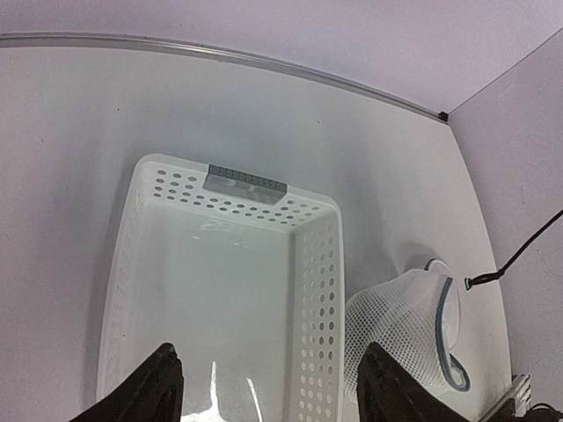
Distance from camera to point (435, 70): does it exceed 40 inches? Answer yes or no. No
Which is the more faraway one, point (331, 89) or point (242, 265)? Point (331, 89)
Tell me the distance between the camera and point (493, 265). [inches] Roughly is fine. 23 inches
Does point (95, 98) lie farther from the camera than point (344, 143)? Answer yes or no. No
